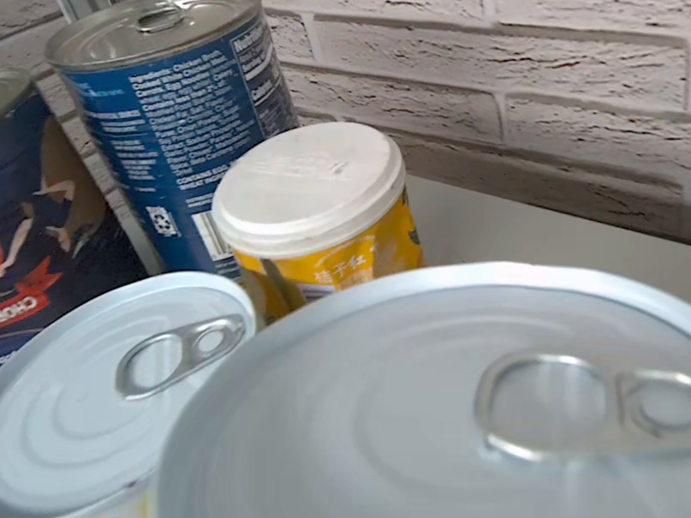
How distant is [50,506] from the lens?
0.161 metres

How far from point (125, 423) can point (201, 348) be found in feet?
0.077

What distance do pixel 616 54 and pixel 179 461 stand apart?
12.73 inches

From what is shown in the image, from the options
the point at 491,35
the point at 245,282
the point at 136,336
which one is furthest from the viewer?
the point at 491,35

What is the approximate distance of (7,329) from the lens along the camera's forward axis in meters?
0.256

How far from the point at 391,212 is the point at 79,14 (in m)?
0.590

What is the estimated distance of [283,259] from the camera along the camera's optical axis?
196 mm

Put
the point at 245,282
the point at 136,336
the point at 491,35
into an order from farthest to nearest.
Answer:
the point at 491,35
the point at 245,282
the point at 136,336

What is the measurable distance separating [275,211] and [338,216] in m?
0.022

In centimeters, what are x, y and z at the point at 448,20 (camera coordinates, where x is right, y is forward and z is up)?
(7.0, 38.4, 15.7)

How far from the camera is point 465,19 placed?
37.3 cm

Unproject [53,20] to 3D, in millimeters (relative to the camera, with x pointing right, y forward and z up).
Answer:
(-295, 663, 238)

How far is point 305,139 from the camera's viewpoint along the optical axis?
8.87 inches

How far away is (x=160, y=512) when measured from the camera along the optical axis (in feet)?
0.261

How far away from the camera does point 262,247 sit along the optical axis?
0.195 m

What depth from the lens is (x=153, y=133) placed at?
24.7 cm

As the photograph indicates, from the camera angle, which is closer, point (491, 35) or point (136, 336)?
point (136, 336)

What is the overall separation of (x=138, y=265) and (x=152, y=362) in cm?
11.7

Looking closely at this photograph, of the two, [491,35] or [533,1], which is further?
[491,35]

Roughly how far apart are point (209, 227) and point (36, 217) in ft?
0.198

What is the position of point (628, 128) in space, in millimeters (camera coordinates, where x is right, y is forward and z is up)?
(182, 340, 78)

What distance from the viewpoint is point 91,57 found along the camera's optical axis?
0.238 metres
